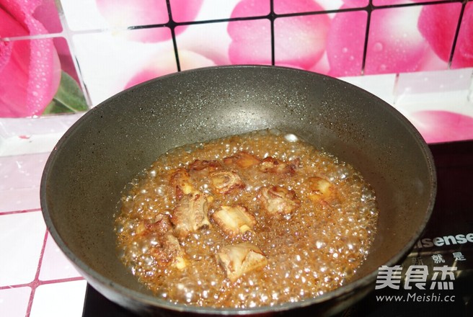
Measured across, the browned meat chunk @ [240, 259] comes to 27 mm.
Taking its longest dimension, the browned meat chunk @ [240, 259] measures about 41 mm.
At its longest, the pan rim measures roughly 285 mm.
Measured in 3D, the distance from the pan rim @ [210, 310] to the browned meat chunk @ [240, 259] is 102 mm.
